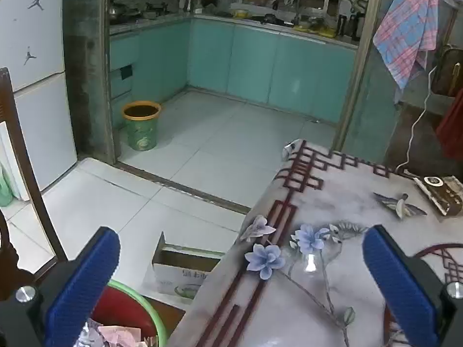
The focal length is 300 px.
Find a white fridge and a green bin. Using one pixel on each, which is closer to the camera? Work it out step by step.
White fridge: pixel (19, 43), depth: about 105.0 cm
Green bin: pixel (141, 125), depth: about 184.3 cm
Comparison: 105.0 < 184.3
Closer to the camera: white fridge
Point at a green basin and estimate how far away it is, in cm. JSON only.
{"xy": [142, 305], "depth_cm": 39.3}
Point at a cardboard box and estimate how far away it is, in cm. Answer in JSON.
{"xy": [181, 271], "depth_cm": 98.7}
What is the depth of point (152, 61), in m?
2.228
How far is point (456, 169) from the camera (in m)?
1.064
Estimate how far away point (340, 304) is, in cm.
35.8
